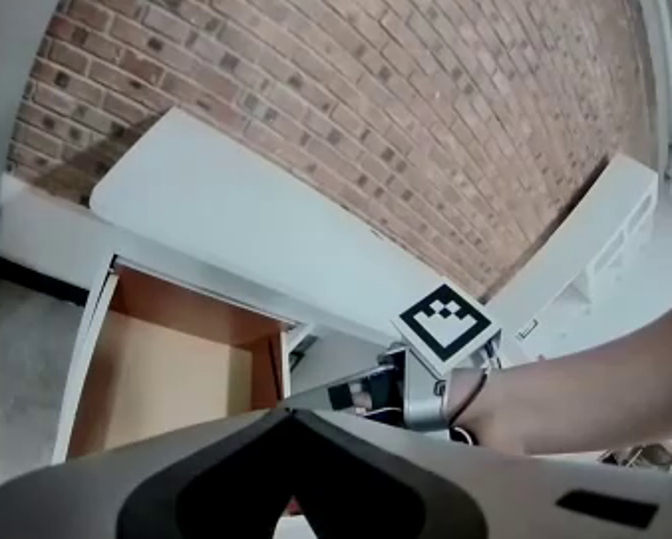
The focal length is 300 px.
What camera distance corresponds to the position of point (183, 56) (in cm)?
59.3

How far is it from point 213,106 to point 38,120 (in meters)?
0.487

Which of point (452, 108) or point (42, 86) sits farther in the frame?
point (452, 108)

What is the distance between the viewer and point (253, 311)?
439mm

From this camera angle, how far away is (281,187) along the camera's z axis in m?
0.700

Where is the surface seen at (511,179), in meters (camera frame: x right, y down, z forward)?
(0.795, -0.394, 1.258)

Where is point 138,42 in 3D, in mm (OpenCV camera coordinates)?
(-459, -558, 528)

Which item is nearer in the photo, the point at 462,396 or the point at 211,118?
the point at 462,396

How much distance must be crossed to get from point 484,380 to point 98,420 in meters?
0.442

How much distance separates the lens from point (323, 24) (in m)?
0.665

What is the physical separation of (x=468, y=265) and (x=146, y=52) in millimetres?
1577

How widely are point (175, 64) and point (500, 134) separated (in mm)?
1146

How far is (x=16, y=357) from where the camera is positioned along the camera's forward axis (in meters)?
0.532

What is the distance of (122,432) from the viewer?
0.312 metres

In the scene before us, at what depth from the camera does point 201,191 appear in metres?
0.386

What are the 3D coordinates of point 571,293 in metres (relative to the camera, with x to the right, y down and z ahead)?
(1.723, 0.172, 1.964)

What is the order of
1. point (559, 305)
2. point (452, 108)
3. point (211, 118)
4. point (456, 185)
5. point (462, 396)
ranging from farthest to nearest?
point (559, 305) → point (456, 185) → point (452, 108) → point (211, 118) → point (462, 396)

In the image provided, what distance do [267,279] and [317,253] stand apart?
0.618 ft

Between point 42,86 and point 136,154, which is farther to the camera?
point 42,86

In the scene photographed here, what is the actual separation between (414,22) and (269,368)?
3.219 ft

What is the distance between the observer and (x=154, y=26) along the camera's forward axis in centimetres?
52.2

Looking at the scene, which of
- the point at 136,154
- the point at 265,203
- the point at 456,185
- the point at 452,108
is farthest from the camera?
the point at 456,185

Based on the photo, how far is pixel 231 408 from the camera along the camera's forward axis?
0.449m
